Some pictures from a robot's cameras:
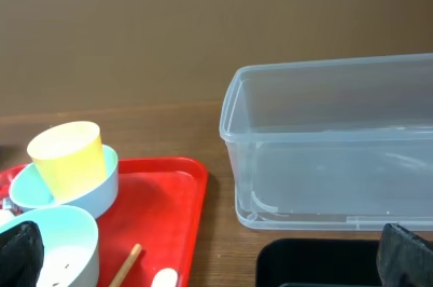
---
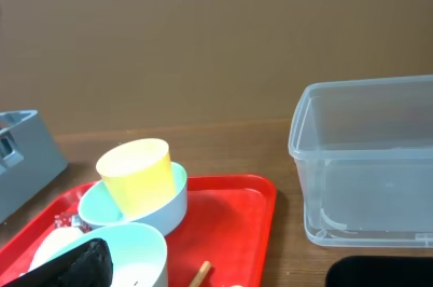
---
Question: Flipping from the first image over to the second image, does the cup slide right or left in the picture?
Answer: right

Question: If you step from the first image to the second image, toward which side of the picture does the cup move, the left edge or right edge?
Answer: right edge

